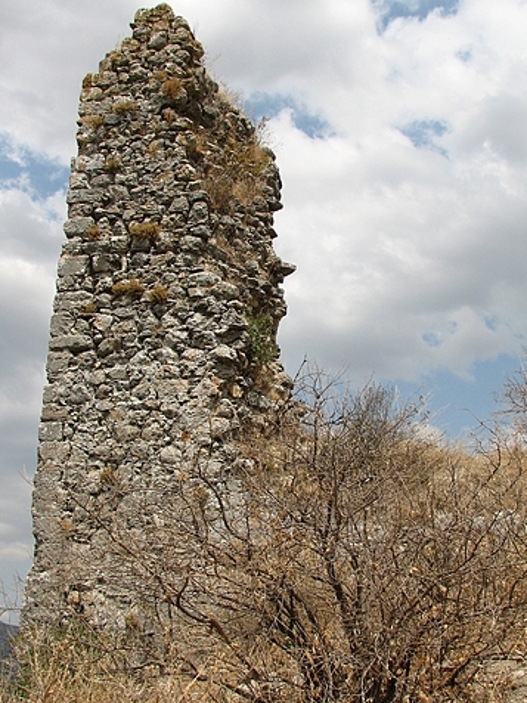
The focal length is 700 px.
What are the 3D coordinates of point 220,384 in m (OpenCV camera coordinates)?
(-0.37, 0.28, 5.98)

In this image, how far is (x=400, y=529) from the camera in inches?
148

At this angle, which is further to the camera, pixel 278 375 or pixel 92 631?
pixel 278 375

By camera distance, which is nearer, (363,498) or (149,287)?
(363,498)

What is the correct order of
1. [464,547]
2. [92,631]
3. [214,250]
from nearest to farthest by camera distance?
[464,547]
[92,631]
[214,250]

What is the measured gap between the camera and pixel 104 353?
20.5ft

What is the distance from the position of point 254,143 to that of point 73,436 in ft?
12.2

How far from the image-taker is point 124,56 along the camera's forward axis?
23.2ft

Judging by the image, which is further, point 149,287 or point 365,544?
point 149,287

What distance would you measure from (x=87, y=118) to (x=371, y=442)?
13.7ft

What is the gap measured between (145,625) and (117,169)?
13.5 ft

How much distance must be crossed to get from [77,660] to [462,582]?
2.84 m

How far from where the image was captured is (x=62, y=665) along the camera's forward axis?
5.11m

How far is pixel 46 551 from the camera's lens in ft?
19.0

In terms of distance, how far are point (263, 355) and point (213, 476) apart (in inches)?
54.0

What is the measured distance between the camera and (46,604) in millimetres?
5667

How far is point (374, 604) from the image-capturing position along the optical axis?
11.8 feet

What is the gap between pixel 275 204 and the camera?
7361 millimetres

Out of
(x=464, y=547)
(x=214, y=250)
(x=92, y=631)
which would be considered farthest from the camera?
(x=214, y=250)

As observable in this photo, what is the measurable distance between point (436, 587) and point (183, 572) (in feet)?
5.17

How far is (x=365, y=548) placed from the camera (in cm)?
371

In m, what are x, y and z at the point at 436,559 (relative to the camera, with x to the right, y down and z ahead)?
(0.90, 1.08, 3.61)

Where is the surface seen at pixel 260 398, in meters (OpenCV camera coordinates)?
(-0.03, 0.43, 6.41)
